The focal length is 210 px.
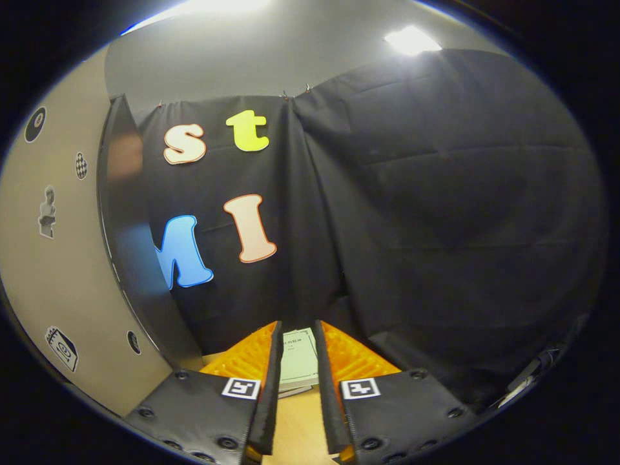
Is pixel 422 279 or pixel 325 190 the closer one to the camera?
pixel 422 279

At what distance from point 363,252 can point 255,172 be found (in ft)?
1.874

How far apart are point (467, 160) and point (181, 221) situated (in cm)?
98.4

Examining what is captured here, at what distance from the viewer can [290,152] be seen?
86.6 centimetres

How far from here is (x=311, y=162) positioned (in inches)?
34.07

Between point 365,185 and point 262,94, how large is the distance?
890 mm

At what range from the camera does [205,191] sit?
0.699 metres

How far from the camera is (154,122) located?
592 millimetres

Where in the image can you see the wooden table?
(295, 439)

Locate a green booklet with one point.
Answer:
(298, 361)

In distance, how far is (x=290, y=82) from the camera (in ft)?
3.049

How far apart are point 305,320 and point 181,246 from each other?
59.6 centimetres

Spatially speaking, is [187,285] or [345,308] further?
[345,308]

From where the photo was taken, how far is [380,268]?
716 mm

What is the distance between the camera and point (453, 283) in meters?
0.544

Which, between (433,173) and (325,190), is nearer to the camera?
(433,173)

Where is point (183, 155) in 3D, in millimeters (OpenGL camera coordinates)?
(-501, 358, -663)

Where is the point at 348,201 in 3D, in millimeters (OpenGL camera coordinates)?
(148, 133, -774)

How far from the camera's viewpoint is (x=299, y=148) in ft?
2.880
